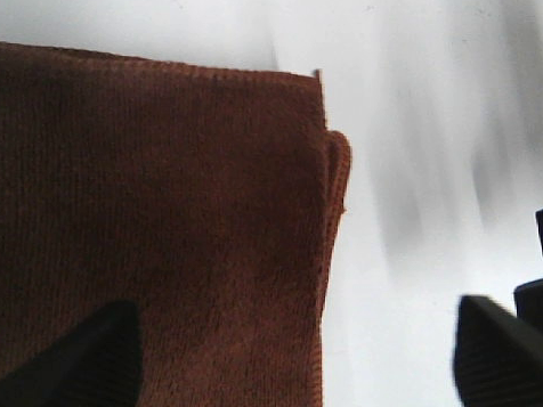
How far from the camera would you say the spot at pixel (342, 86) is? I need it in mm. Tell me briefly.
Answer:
Its depth is about 237 mm.
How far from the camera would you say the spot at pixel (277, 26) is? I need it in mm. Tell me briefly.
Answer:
Its depth is about 221 mm.
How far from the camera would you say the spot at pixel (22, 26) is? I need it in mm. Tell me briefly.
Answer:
Its depth is about 171 mm.
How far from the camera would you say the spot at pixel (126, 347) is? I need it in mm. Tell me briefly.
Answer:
Its depth is about 112 mm.
